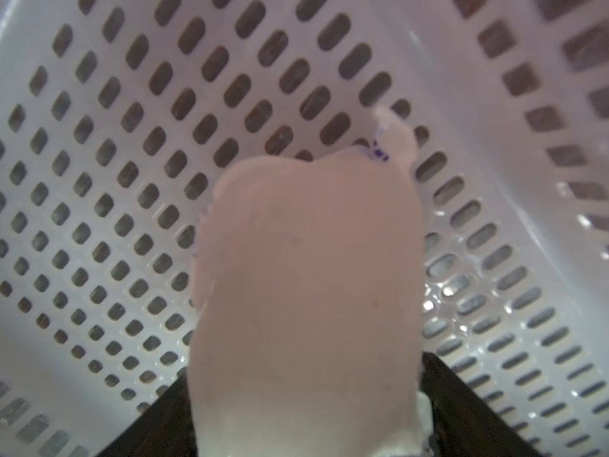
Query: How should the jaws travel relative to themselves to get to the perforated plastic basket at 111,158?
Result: Left 2.9 in, up 2.6 in, forward 1.1 in.
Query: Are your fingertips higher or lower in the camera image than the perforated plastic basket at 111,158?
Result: Lower.
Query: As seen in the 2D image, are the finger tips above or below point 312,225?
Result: Below.
